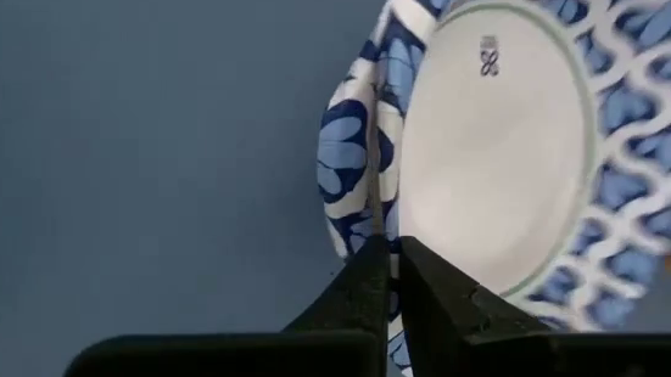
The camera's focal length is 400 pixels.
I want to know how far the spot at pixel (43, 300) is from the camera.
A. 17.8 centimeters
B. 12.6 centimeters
A
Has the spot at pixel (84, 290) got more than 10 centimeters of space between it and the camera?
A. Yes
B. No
A
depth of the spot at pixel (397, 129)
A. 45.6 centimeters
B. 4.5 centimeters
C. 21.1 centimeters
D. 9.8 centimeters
D
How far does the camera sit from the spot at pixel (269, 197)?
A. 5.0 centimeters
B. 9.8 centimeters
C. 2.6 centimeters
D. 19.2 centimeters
D
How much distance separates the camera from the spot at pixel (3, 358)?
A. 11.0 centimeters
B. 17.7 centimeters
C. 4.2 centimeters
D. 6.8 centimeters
B
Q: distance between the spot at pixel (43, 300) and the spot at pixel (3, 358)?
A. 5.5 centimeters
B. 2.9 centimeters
B
